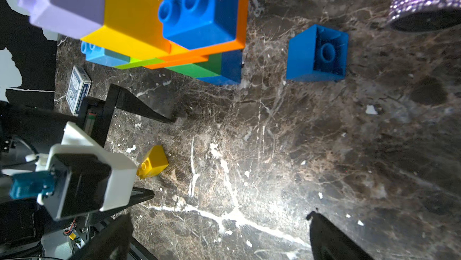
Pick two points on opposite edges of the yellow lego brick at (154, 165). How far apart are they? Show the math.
True span ≈ 3.2 cm
Endpoints: (145, 155), (160, 172)
Apparent span = √((160 − 145)² + (172 − 155)²) = 23 px
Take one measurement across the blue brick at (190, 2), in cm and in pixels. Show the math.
True span ≈ 3.4 cm
Endpoints: (163, 1), (237, 4)
Apparent span = √((237 − 163)² + (4 − 1)²) = 74 px
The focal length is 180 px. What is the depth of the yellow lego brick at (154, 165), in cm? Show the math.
Distance from the camera = focal length × true span ÷ apparent span = 180 × 3.2 ÷ 23 = 25.0 cm
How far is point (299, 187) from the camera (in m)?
0.158
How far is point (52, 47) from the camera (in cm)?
59.1
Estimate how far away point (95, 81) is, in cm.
39.9
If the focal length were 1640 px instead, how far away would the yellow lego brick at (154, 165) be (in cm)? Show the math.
Distance from the camera = focal length × true span ÷ apparent span = 1640 × 3.2 ÷ 23 = 228.2 cm
